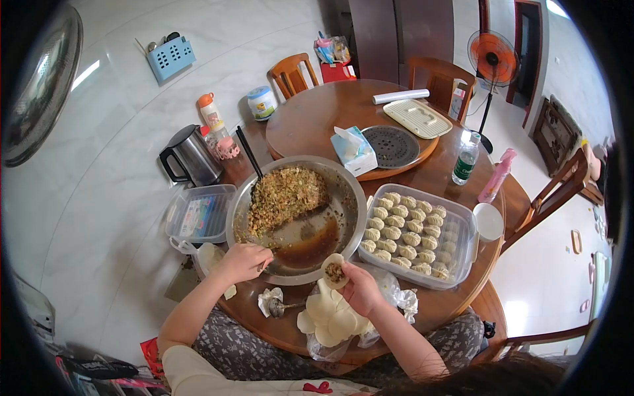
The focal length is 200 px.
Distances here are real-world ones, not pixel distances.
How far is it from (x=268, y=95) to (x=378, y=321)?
1.008m

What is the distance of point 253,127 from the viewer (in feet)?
3.773

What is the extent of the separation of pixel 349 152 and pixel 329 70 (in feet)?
5.304

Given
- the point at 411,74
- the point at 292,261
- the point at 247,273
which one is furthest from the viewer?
the point at 411,74

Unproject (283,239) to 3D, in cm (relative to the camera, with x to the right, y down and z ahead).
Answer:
(-8.1, 13.2, 54.9)

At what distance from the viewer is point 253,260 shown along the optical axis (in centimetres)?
35.1

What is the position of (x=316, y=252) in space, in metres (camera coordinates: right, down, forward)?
(0.011, 0.156, 0.508)

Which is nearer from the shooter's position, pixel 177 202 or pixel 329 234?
pixel 329 234

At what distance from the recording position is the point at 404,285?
1.324 ft

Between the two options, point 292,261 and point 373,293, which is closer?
point 373,293

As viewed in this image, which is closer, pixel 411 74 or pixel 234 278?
pixel 234 278

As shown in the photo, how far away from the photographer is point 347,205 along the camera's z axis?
53.3 centimetres

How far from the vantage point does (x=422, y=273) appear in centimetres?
35.8

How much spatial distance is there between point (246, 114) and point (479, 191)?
119.8 centimetres

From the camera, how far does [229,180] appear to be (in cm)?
92.2

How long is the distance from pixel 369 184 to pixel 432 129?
352 mm

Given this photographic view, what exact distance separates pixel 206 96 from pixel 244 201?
0.579 metres

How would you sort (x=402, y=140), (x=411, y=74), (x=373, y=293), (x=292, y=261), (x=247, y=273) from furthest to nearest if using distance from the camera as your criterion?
(x=411, y=74) → (x=402, y=140) → (x=292, y=261) → (x=247, y=273) → (x=373, y=293)

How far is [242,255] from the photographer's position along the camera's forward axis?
339 mm

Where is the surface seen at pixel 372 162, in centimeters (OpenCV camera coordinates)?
(16.6, -8.2, 54.2)

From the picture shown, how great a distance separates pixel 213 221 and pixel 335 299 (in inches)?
17.85

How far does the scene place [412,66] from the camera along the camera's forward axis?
96.2 centimetres

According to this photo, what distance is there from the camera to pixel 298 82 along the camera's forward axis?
1.355 meters
